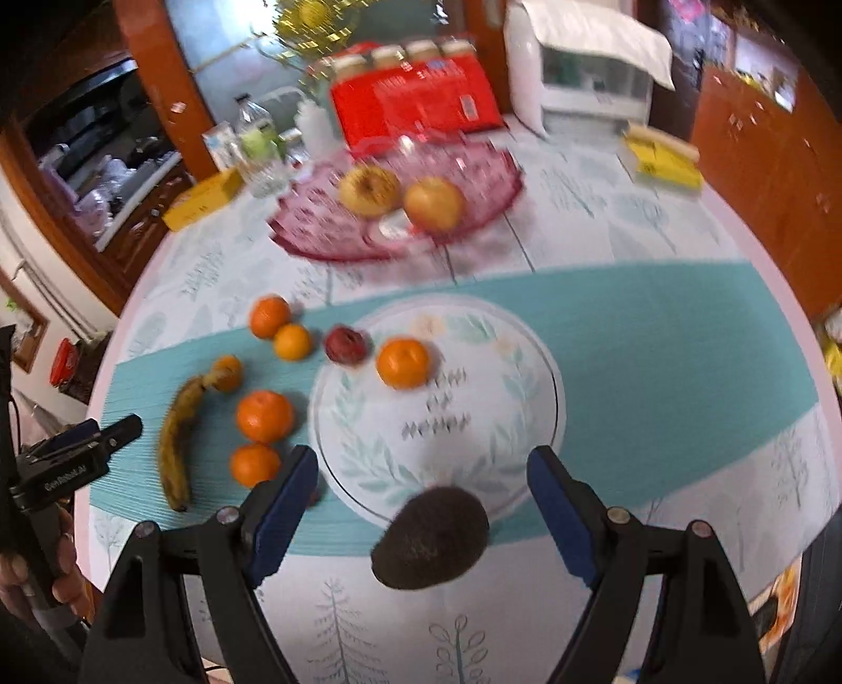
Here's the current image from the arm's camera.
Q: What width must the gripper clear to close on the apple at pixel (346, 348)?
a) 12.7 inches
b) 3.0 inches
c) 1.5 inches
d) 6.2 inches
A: c)
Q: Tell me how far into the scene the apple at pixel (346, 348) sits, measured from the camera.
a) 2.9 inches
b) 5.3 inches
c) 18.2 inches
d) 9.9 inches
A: d)
